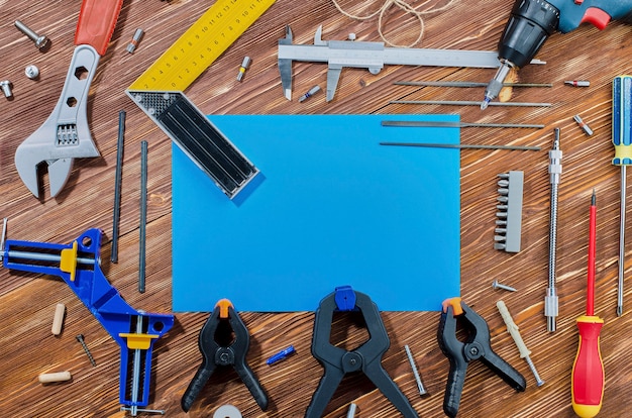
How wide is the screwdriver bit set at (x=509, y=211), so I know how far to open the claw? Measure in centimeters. approx. 2.4 centimeters
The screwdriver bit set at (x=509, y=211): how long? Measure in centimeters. approx. 7.7 centimeters
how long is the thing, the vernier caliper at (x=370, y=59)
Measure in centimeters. approx. 25.4 centimeters
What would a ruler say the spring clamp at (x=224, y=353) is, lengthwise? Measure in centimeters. approx. 11.0 centimeters
